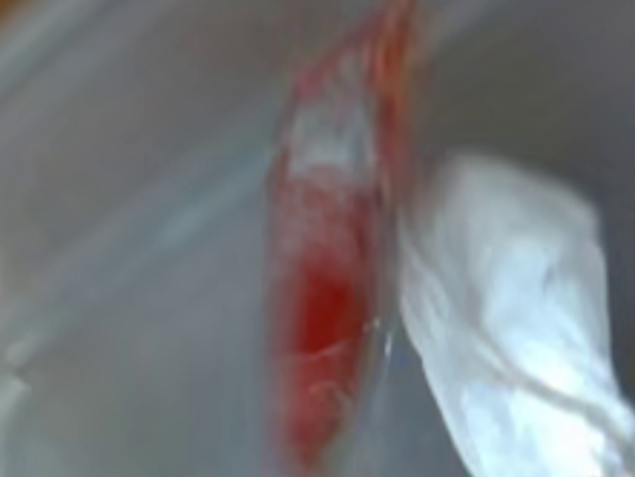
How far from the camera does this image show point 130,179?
0.834ft

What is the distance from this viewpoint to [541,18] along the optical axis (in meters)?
0.264

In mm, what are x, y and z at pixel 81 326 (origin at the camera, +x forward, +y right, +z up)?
(270, -69, -26)

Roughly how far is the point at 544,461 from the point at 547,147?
3.35 inches

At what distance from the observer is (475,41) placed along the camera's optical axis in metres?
0.266

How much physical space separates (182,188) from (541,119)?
94 millimetres

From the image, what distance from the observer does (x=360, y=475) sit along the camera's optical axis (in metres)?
0.244

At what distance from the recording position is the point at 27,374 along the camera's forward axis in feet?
0.884

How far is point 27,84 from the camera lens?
186 millimetres

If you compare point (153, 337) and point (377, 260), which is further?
point (153, 337)

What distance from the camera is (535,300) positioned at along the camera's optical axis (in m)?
0.205

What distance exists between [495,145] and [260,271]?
0.222ft

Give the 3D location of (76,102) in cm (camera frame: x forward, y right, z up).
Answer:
(20.3, -5.3, 3.0)

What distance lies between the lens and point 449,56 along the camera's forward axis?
26.7 centimetres

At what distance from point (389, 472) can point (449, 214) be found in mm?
69

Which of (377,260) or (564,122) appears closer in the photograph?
(377,260)

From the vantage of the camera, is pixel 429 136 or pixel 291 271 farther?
pixel 429 136

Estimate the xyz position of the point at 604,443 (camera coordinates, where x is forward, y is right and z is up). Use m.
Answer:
(0.199, 0.054, -0.040)

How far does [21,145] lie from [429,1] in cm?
11.9

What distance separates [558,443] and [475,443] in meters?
0.017

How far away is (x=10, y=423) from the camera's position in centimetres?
26.8
